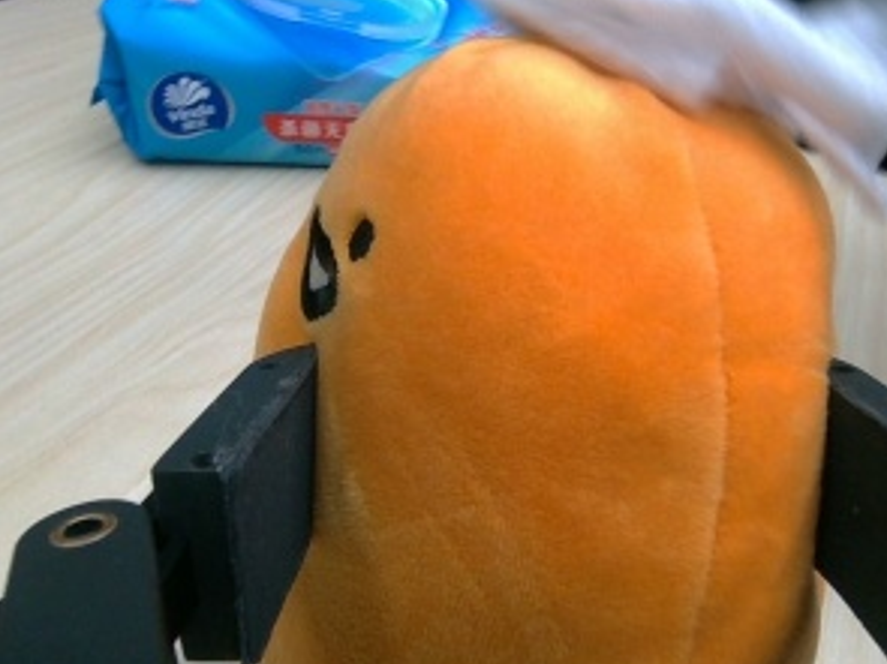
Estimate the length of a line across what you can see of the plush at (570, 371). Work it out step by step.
True span ≈ 5.8 cm
Endpoints: (320, 371), (825, 371)
Span in the image = 825 - 320 = 505 px
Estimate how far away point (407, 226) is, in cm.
7.1
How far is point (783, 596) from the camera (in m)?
0.068
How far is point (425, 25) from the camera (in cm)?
31.9
